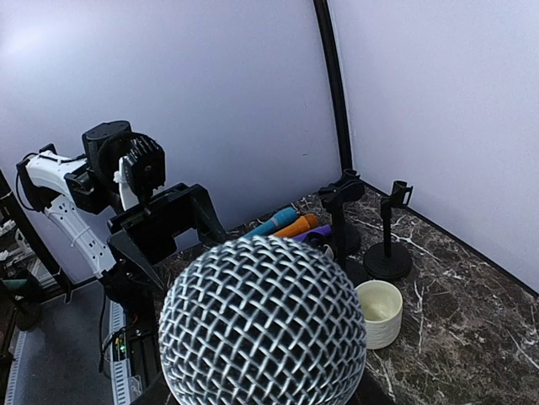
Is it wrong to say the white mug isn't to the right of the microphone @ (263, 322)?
yes
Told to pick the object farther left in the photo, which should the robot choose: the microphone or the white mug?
the microphone
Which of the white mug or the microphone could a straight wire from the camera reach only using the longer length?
the white mug
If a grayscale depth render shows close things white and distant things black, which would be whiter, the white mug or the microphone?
the microphone
